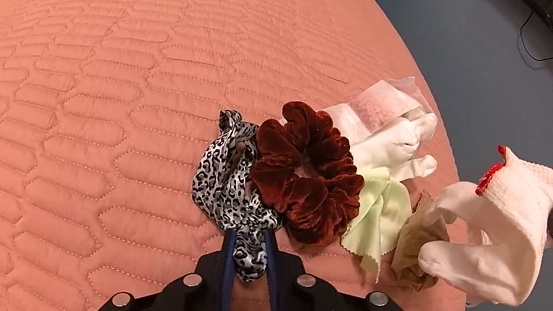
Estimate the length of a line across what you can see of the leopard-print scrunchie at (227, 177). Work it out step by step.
Physical span ≈ 7.9 cm
Edges: (218, 136), (256, 279)
Span in the image = √((256 − 218)² + (279 − 136)²) = 148 px
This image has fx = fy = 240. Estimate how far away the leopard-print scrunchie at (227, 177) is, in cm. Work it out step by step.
Distance from the camera = focal length × physical span / span in the image = 240 × 7.9 / 148 = 12.8 cm
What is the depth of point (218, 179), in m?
0.126
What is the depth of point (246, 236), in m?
0.116
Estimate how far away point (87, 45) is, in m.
0.149
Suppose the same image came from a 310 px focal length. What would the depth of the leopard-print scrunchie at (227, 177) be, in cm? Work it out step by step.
Distance from the camera = focal length × physical span / span in the image = 310 × 7.9 / 148 = 16.5 cm
